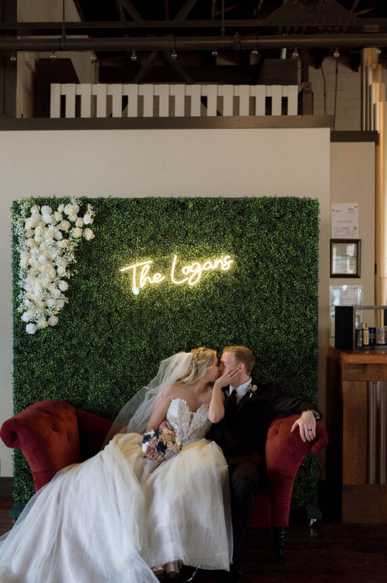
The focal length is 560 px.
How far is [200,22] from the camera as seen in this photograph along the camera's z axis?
5.25 meters

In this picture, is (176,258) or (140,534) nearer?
(140,534)

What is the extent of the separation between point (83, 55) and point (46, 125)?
369 cm

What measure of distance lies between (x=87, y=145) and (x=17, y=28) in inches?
55.7

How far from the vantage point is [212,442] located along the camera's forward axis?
140 inches

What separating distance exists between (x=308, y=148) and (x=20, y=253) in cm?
251

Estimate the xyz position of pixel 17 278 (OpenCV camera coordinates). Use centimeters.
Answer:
(-141, -10, 443)

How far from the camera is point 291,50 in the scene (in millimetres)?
7729

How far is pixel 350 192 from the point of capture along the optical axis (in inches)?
222

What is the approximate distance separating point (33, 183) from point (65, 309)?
45.2 inches

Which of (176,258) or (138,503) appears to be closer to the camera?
(138,503)

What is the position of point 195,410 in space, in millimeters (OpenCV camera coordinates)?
(14, 810, 3770)

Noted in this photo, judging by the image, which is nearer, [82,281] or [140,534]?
[140,534]

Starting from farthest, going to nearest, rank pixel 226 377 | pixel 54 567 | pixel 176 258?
pixel 176 258
pixel 226 377
pixel 54 567

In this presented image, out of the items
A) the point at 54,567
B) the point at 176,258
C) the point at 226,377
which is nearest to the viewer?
the point at 54,567

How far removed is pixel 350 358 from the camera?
13.5 feet

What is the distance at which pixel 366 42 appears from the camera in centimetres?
509

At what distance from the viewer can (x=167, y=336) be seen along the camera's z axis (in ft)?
14.4

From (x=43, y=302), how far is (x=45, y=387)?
675 millimetres

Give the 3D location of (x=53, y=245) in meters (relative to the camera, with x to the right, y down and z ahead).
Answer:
(-1.10, -0.36, 4.36)

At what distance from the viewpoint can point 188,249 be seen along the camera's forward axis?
4.41 metres

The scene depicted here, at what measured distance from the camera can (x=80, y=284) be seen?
4.41m

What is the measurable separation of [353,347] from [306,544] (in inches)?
59.2
